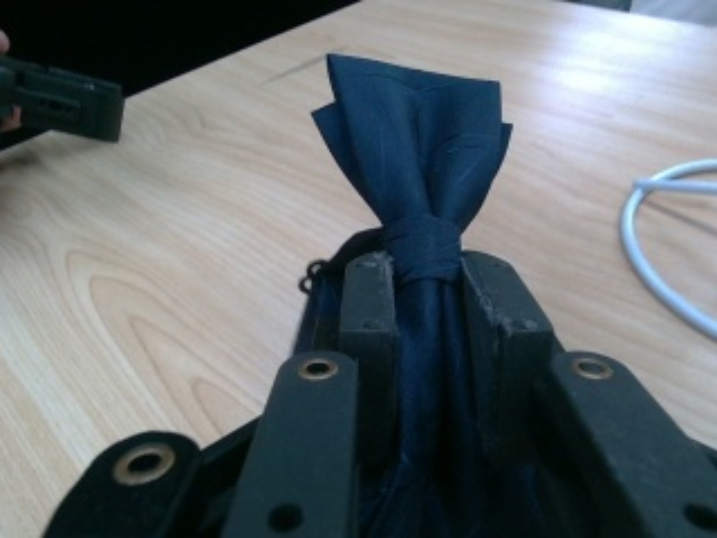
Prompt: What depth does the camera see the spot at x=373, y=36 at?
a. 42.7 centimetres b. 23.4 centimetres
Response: a.

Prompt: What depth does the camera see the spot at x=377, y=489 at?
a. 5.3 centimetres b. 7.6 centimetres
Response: b.

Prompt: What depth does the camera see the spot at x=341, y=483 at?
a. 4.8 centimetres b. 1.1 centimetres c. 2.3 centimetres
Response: a.

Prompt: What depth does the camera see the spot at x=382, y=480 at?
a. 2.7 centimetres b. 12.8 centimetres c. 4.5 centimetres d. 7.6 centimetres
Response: d.

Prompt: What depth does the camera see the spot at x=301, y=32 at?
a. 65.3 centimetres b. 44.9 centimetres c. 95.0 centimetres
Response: b.

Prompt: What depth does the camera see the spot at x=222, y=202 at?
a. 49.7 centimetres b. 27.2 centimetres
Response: b.

